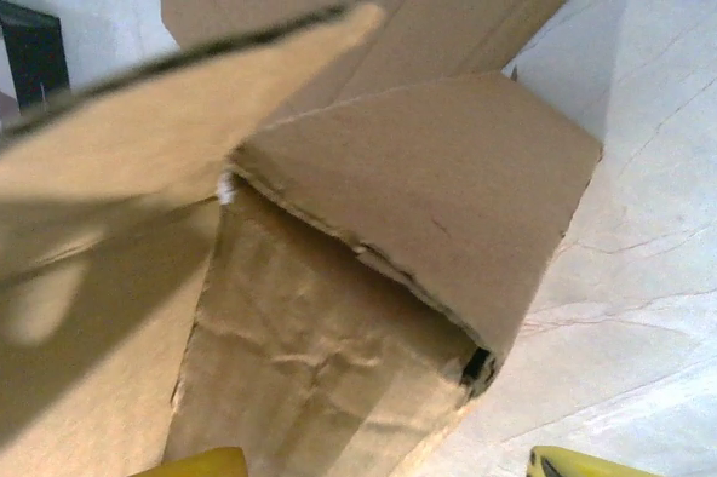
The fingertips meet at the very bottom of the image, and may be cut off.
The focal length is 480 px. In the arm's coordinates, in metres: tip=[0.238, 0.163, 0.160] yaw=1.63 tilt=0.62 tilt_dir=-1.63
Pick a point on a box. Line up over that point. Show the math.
Box: pixel (399, 205)
Where the gripper would land: (386, 471)
Offset right in the image ≈ -0.003 m
Offset up in the image ≈ 0.050 m
Image right, in the arm's axes = (cos(yaw), sin(yaw)) = (cos(1.63), sin(1.63)) = (-0.059, 0.998)
Image up, in the arm's axes = (-sin(yaw), cos(yaw)) = (-0.998, -0.059)
Move = offset right * image right + offset up * image up = -0.003 * (-0.059, 0.998) + 0.050 * (-0.998, -0.059) = (-0.050, -0.006) m
Goal = tip + move = (0.238, 0.163) + (-0.050, -0.006) = (0.188, 0.157) m
Length of the move = sqrt((-0.050)^2 + (-0.006)^2) = 0.050 m
Lined up already (within 0.02 m)? 0.050 >= 0.02, so no
